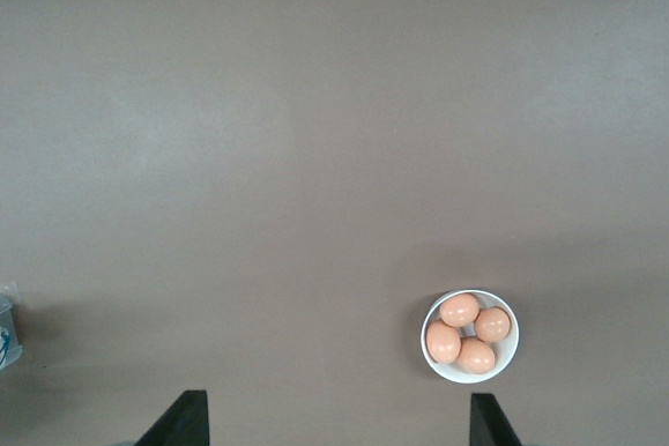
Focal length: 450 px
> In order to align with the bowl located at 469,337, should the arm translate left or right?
right
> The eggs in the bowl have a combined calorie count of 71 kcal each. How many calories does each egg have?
71 kcal
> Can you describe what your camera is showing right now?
I'm looking down at a plain greyish-brown surface with a white bowl of brown eggs towards the lower right. Part of a clear plastic item with something blue in it shows at the left edge. The dark tips of my gripper are visible at the bottom.
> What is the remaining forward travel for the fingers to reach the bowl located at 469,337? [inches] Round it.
15
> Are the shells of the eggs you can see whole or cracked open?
Whole
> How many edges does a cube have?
Twelve edges
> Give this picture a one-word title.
Eggs
